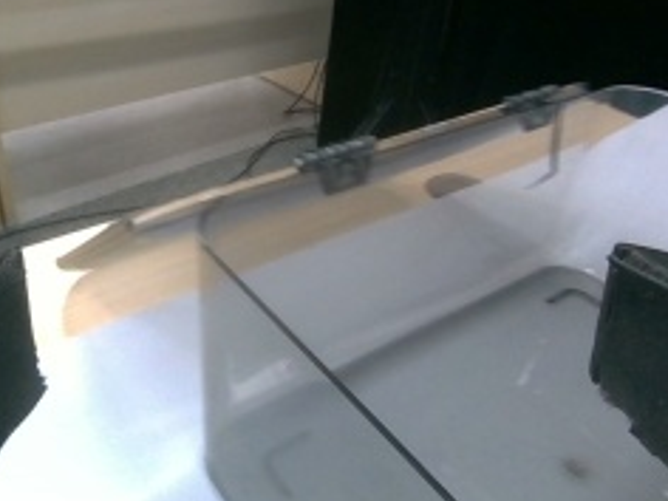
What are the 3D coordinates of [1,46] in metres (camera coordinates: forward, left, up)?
(1.171, 0.683, 0.420)

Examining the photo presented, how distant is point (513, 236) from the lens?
30.8 centimetres

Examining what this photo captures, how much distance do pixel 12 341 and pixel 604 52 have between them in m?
1.378

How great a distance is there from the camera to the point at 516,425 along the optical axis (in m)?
0.246

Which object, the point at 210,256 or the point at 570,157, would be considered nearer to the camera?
the point at 210,256

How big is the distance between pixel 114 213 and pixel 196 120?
0.607 meters

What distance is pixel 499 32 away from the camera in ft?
4.698

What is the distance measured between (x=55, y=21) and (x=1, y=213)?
0.469m

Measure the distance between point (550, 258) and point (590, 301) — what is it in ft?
0.101

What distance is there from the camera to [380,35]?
4.517ft

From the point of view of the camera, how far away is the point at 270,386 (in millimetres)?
146

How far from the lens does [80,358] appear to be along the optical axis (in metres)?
0.238

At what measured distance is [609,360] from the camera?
0.316 feet

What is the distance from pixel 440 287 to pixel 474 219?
1.53 inches

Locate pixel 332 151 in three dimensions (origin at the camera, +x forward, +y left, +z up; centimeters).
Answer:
(19.6, 0.1, 3.1)

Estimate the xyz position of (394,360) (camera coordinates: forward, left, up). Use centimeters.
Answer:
(26.5, -2.4, -4.6)

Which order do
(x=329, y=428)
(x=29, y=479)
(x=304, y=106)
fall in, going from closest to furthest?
(x=329, y=428) → (x=29, y=479) → (x=304, y=106)

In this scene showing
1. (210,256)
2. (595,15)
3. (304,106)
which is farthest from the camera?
(304,106)

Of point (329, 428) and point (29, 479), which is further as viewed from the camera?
point (29, 479)

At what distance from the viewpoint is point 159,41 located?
1412mm

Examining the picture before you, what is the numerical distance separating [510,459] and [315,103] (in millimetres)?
1956

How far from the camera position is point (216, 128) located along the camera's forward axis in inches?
76.84

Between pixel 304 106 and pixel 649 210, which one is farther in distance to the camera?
pixel 304 106
